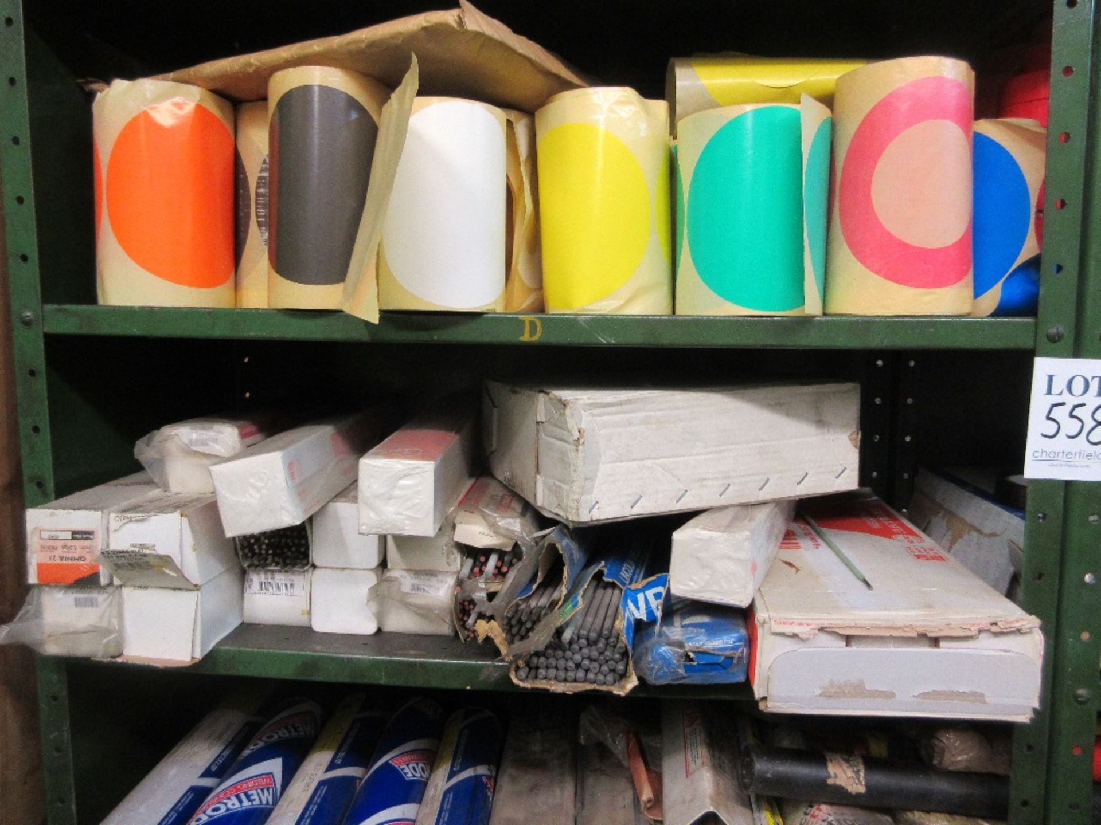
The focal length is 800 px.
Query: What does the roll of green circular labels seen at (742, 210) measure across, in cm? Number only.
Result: 12.0
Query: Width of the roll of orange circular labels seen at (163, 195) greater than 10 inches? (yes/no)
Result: no
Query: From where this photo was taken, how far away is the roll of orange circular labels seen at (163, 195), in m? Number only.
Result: 0.733
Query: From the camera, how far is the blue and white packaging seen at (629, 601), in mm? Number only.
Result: 695
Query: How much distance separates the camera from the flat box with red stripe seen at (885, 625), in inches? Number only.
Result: 25.7
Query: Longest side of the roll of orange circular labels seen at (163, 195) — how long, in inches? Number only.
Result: 8.2
